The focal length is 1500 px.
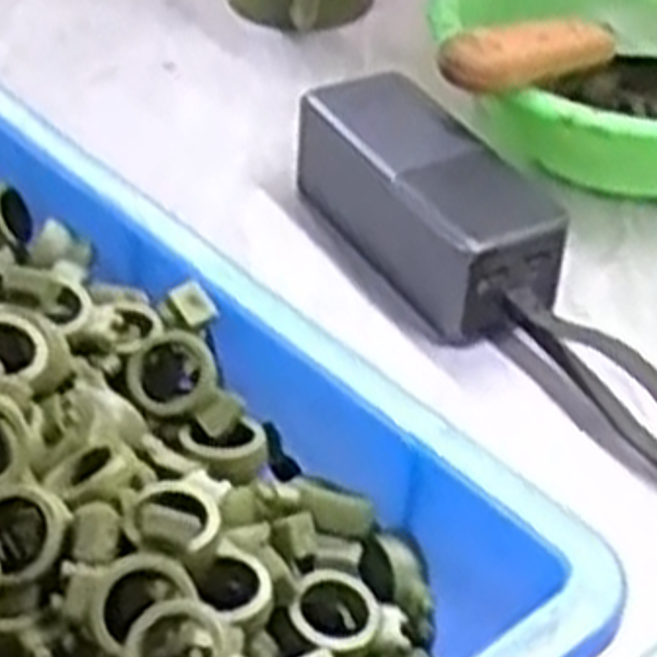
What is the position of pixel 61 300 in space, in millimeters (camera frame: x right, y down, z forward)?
(-82, -9, 464)

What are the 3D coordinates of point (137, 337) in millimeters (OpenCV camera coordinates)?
(-60, 3, 474)

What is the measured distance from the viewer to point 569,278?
622mm

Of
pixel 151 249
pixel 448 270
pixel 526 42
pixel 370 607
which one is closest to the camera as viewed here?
pixel 370 607

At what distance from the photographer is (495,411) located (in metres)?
0.571

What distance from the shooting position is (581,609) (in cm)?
39.0

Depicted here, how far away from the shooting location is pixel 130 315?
0.482 meters

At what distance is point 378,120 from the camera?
0.633 m

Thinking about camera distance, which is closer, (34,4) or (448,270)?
(448,270)

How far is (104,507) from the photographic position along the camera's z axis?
15.37 inches

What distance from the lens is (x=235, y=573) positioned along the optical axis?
41.0 centimetres

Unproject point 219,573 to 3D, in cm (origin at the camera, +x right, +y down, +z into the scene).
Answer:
(-2.9, 6.5, 40.7)

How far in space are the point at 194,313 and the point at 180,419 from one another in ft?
0.126

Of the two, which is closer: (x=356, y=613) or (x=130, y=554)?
(x=130, y=554)

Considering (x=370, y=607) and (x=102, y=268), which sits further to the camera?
(x=102, y=268)

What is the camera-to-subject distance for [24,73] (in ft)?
2.421

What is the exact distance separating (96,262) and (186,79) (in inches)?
9.83

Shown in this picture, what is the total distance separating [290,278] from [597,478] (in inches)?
6.13

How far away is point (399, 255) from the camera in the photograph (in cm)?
60.1

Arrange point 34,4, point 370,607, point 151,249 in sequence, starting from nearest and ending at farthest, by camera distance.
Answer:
point 370,607 < point 151,249 < point 34,4

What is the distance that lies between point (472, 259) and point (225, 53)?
0.260 metres

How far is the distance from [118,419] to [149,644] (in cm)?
8.5

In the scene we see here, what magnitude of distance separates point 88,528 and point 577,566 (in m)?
0.127
